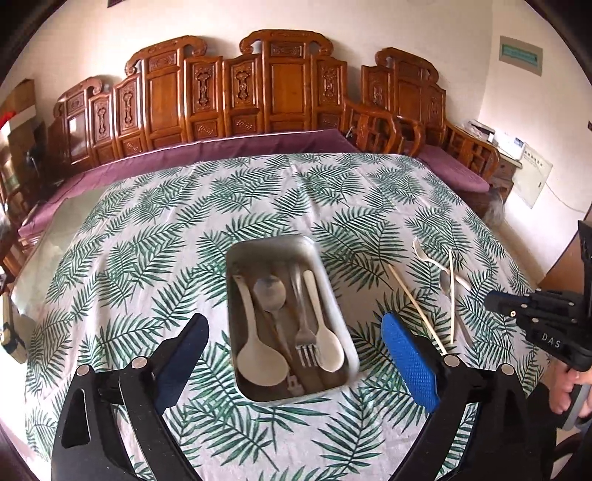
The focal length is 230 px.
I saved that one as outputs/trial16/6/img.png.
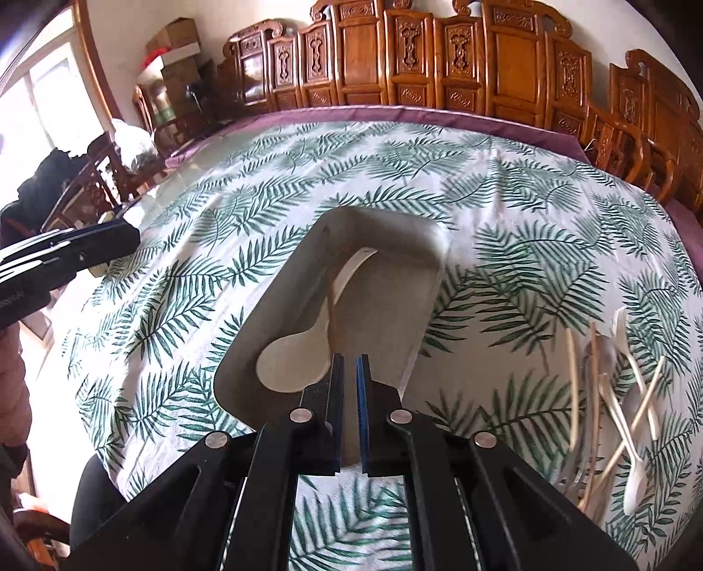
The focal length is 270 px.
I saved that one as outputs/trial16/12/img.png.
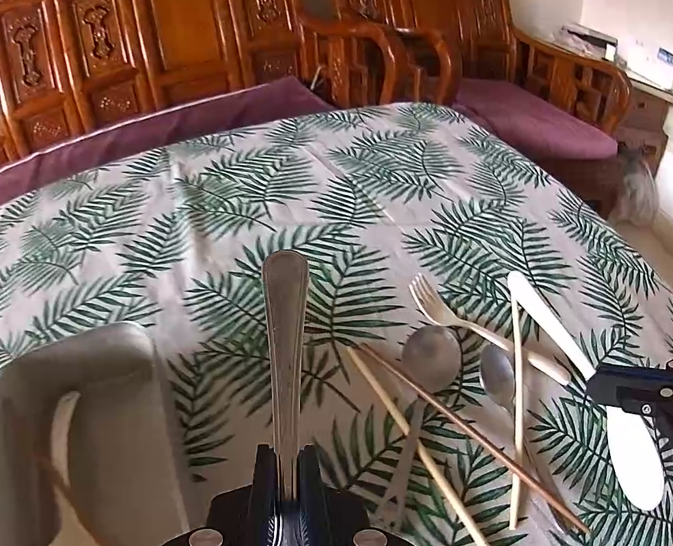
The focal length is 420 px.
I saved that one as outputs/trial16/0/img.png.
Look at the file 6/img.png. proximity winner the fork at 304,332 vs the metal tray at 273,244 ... fork
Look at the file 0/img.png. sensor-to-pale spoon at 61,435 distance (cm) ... 22
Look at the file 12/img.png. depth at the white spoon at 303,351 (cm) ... 22
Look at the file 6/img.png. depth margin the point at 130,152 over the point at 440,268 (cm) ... 66
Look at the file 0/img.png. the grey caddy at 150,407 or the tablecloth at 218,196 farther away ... tablecloth
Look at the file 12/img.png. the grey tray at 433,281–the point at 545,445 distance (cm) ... 18
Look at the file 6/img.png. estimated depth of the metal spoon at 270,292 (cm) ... 30
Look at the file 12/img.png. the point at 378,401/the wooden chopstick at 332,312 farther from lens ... wooden chopstick at 332,312
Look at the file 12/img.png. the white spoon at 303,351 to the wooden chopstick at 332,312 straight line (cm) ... 4
